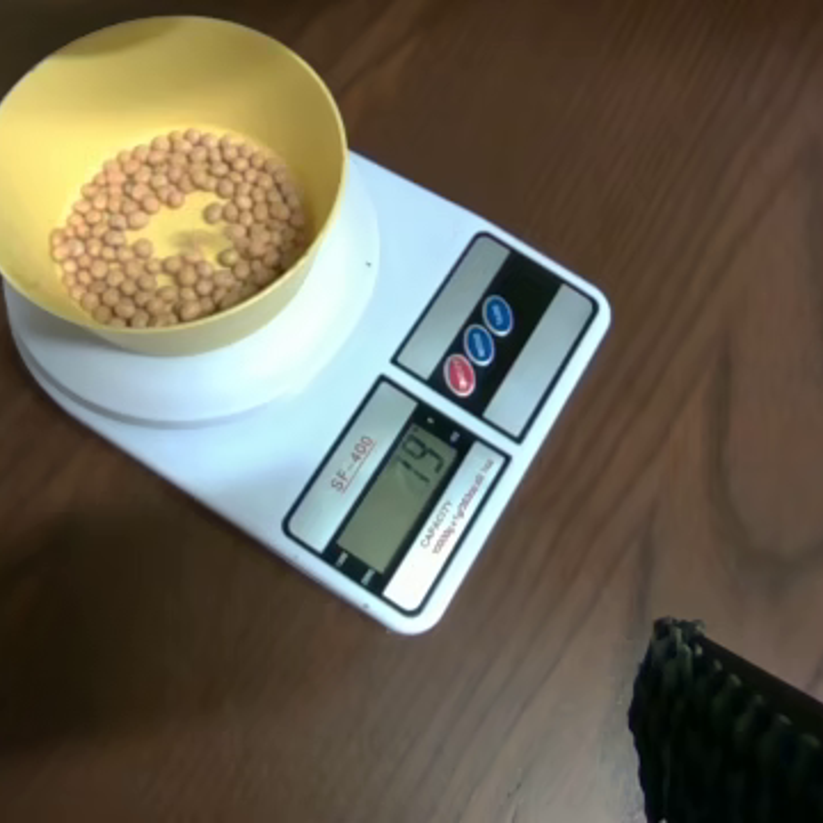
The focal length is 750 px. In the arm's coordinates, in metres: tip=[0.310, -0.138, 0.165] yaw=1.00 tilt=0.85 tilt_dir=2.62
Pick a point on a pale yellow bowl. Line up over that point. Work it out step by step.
Pale yellow bowl: pixel (158, 76)
Spot straight below the gripper: (336, 699)
Gap right in the picture ≈ -0.061 m
Gap up in the picture ≈ 0.208 m
Picture right, in the arm's axes = (cos(yaw), sin(yaw)) = (cos(1.00), sin(1.00)) = (0.540, 0.841)
Picture up, in the arm's axes = (-sin(yaw), cos(yaw)) = (-0.841, 0.540)
Move = gap right * picture right + gap up * picture up = -0.061 * (0.540, 0.841) + 0.208 * (-0.841, 0.540) = (-0.208, 0.061) m
New position = tip + move = (0.310, -0.138) + (-0.208, 0.061) = (0.102, -0.077) m
Length of the move = sqrt((-0.208)^2 + 0.061^2) = 0.217 m
Lined up already (within 0.02 m)? 0.217 >= 0.02, so no
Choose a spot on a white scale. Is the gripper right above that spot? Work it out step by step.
White scale: pixel (346, 430)
Spot straight below the gripper: (336, 699)
Gap right in the picture ≈ 0.005 m
Gap up in the picture ≈ 0.089 m
Picture right, in the arm's axes = (cos(yaw), sin(yaw)) = (cos(1.00), sin(1.00)) = (0.540, 0.841)
Picture up, in the arm's axes = (-sin(yaw), cos(yaw)) = (-0.841, 0.540)
Move = gap right * picture right + gap up * picture up = 0.005 * (0.540, 0.841) + 0.089 * (-0.841, 0.540) = (-0.072, 0.052) m
New position = tip + move = (0.310, -0.138) + (-0.072, 0.052) = (0.238, -0.086) m
Length of the move = sqrt((-0.072)^2 + 0.052^2) = 0.089 m
Lined up (within 0.02 m)? 0.089 >= 0.02, so no
